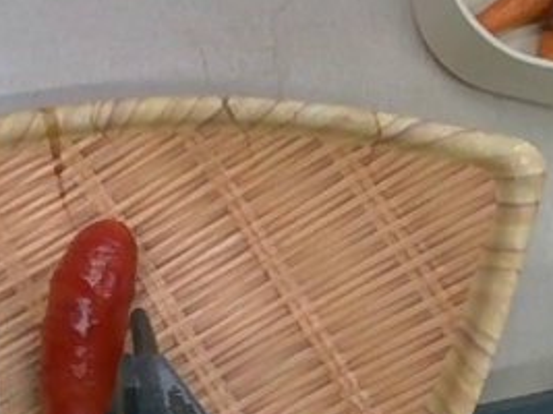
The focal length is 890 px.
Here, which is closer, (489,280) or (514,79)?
(489,280)

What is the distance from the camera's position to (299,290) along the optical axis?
0.311m

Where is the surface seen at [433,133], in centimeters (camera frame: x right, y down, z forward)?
(4.6, -2.2, 28.6)

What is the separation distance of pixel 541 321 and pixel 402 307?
0.225 ft

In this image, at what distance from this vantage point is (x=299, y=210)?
0.307m

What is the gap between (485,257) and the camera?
0.289 m

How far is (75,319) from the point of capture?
280 millimetres

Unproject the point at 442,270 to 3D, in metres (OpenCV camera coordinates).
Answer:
(0.051, 0.020, 0.297)

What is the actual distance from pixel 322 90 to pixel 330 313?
0.087 metres

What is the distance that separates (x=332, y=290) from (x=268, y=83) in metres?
0.084

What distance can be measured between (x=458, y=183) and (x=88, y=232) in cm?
11.8

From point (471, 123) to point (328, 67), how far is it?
57mm

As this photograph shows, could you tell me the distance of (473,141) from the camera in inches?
11.11

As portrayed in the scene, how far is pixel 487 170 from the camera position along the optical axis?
28.3 centimetres

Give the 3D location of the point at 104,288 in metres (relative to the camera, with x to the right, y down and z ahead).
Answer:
(-0.056, 0.026, 0.283)

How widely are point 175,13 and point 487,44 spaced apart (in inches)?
4.40

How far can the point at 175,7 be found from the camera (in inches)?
13.32

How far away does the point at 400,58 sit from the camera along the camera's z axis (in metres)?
0.351

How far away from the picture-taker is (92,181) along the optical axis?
0.299 m
